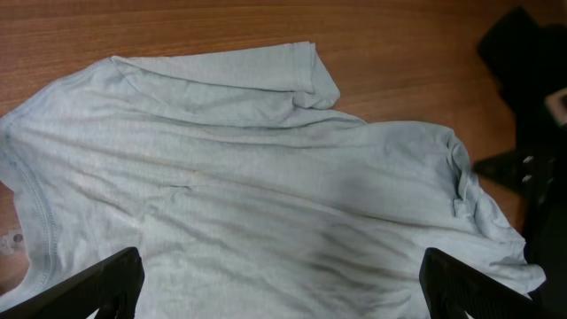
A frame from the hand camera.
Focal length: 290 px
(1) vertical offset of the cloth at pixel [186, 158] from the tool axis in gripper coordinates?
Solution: Move the gripper 5.9 cm down.
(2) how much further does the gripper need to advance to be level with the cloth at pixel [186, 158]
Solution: About 20.2 cm along the axis.
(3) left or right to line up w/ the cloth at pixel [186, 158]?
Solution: Confirmed: left.
